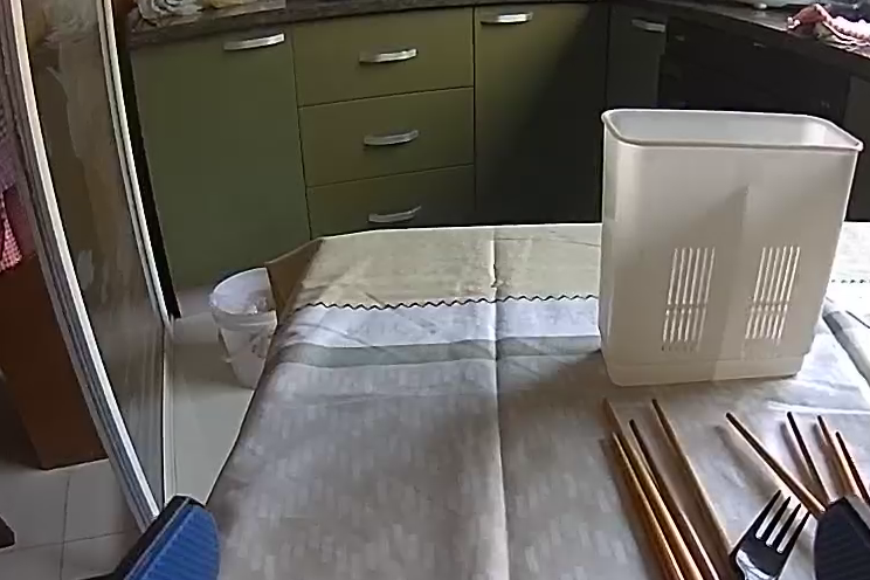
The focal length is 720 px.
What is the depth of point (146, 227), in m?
1.677
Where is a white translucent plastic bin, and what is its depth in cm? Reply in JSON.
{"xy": [725, 212], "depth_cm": 37.4}
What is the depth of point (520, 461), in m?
0.378
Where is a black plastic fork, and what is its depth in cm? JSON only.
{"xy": [764, 550], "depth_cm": 31.1}
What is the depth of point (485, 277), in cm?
55.6
